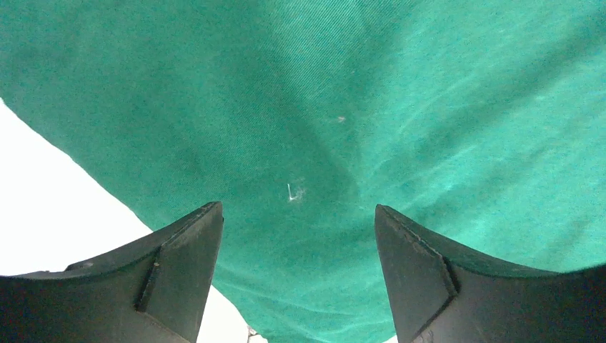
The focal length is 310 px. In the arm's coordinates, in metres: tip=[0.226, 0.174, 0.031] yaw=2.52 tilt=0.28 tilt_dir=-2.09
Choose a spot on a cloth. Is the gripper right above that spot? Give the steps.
Cloth: at (306, 110)
Where the gripper would land: (298, 193)
Offset right in the picture ≈ 0.003 m
Offset up in the picture ≈ 0.045 m
Picture right, in the arm's axes = (cos(yaw), sin(yaw)) = (cos(2.52), sin(2.52)) = (-0.813, 0.582)
Picture up, in the arm's axes = (-sin(yaw), cos(yaw)) = (-0.582, -0.813)
Move = offset right × picture right + offset up × picture up = 0.003 × (-0.813, 0.582) + 0.045 × (-0.582, -0.813) = (-0.029, -0.035) m
New position = tip + move = (0.226, 0.174) + (-0.029, -0.035) = (0.197, 0.139) m
Distance to move = √((-0.029)² + (-0.035)²) = 0.045 m
Lined up (within 0.02 m)? 0.045 ≥ 0.02, so no
